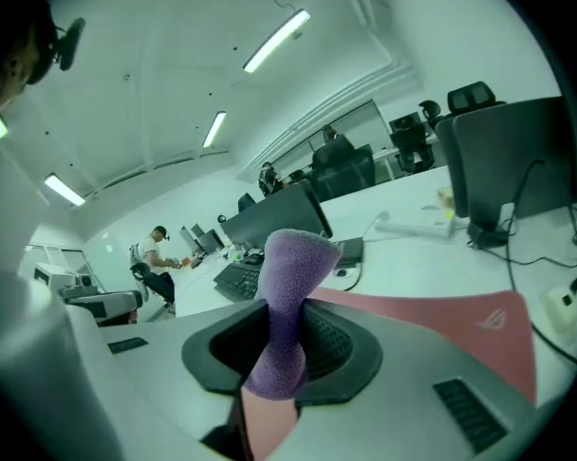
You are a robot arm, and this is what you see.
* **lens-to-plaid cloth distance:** not visible
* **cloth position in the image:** (289,292)
